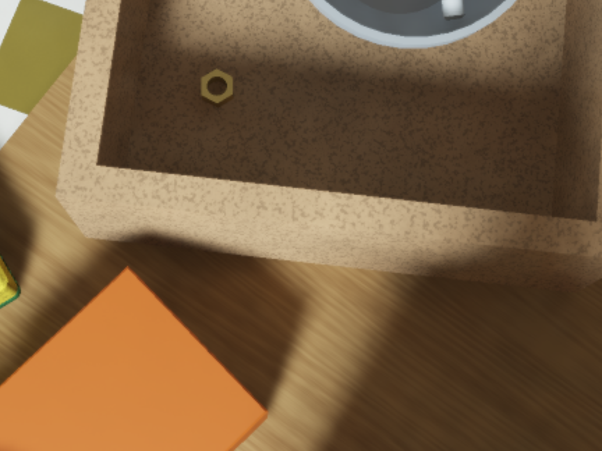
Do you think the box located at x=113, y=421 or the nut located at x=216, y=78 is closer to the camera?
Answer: The box.
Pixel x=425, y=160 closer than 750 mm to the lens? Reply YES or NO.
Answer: YES.
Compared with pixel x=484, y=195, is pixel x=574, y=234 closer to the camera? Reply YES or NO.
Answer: YES.
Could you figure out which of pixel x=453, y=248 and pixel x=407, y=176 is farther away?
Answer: Pixel x=407, y=176.
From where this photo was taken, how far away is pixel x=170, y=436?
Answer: Approximately 428 mm.
